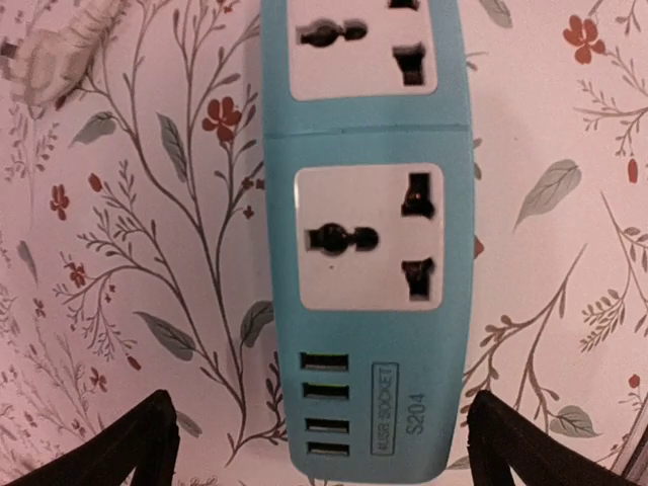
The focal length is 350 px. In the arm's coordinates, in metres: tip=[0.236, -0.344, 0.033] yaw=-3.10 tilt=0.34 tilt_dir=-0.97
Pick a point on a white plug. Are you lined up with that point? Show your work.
White plug: pixel (46, 66)
Going straight down, the gripper lands at: (322, 417)
Error right in the image ≈ -0.121 m
Error up in the image ≈ 0.123 m
Image right, in the arm's axes = (cos(yaw), sin(yaw)) = (cos(-3.10), sin(-3.10)) = (-0.999, -0.042)
Image up, in the arm's axes = (-sin(yaw), cos(yaw)) = (0.042, -0.999)
Move = error right * image right + error up * image up = -0.121 * (-0.999, -0.042) + 0.123 * (0.042, -0.999) = (0.126, -0.118) m
Target = tip + move = (0.236, -0.344) + (0.126, -0.118) = (0.362, -0.462) m
Distance to move = sqrt(0.126^2 + (-0.118)^2) = 0.173 m
Lined up (within 0.02 m)? 0.173 >= 0.02, so no
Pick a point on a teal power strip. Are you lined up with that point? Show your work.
Teal power strip: pixel (370, 176)
Going straight down, the gripper lands at: (322, 417)
Error right in the image ≈ 0.012 m
Error up in the image ≈ 0.069 m
Image right, in the arm's axes = (cos(yaw), sin(yaw)) = (cos(-3.10), sin(-3.10)) = (-0.999, -0.042)
Image up, in the arm's axes = (-sin(yaw), cos(yaw)) = (0.042, -0.999)
Move = error right * image right + error up * image up = 0.012 * (-0.999, -0.042) + 0.069 * (0.042, -0.999) = (-0.009, -0.069) m
Target = tip + move = (0.236, -0.344) + (-0.009, -0.069) = (0.227, -0.413) m
Distance to move = sqrt((-0.009)^2 + (-0.069)^2) = 0.070 m
Lined up (within 0.02 m)? 0.070 >= 0.02, so no
